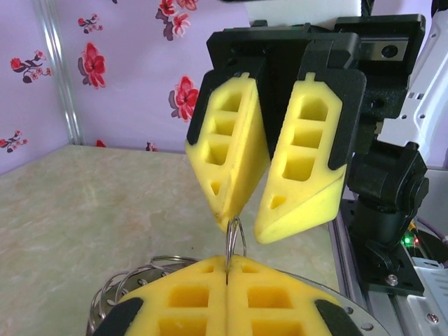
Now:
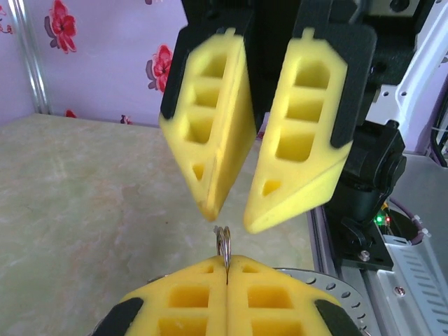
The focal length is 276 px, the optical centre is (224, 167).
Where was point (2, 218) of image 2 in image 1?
[43, 245]
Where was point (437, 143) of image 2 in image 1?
out of view
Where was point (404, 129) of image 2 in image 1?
[424, 151]
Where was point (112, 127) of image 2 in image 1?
[138, 155]
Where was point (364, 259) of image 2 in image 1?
[392, 283]
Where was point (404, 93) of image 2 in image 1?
[423, 116]
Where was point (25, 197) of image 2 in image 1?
[62, 225]
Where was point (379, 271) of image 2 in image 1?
[409, 296]
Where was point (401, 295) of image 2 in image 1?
[434, 322]
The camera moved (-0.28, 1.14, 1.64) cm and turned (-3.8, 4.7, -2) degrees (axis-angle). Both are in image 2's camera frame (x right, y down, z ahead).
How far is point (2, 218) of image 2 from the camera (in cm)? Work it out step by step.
Same point in image 1: (43, 245)
Lens distortion: small
Corrected for the turn = (43, 245) rotated by (3.8, -4.7, 2) degrees = (10, 223)
Shift in x = 10 - 2 = 8 px, too small to triangulate
Depth by eye: about 37.1 cm
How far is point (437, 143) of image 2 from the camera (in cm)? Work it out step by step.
Same point in image 1: out of view, so can't triangulate
Depth by eye: about 61.2 cm
